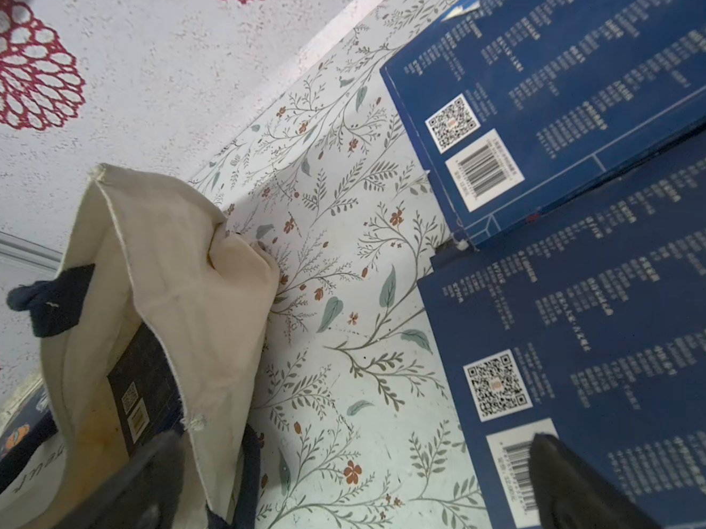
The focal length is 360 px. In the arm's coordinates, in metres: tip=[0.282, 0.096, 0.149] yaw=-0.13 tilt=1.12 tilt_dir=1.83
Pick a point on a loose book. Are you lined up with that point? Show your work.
Loose book: pixel (680, 354)
Going straight down, the gripper lands at: (488, 463)
Gap right in the image ≈ 0.078 m
Gap up in the image ≈ 0.032 m
Image right, in the arm's axes = (cos(yaw), sin(yaw)) = (cos(-0.13), sin(-0.13)) = (0.992, -0.130)
Image up, in the arm's axes = (-sin(yaw), cos(yaw)) = (0.130, 0.992)
Move = gap right × image right + gap up × image up = 0.078 × (0.992, -0.130) + 0.032 × (0.130, 0.992) = (0.082, 0.022) m
Target = tip + move = (0.282, 0.096) + (0.082, 0.022) = (0.364, 0.118) m
Length of the move = √(0.082² + 0.022²) = 0.085 m
Lined up (within 0.02 m)? 0.085 ≥ 0.02, so no
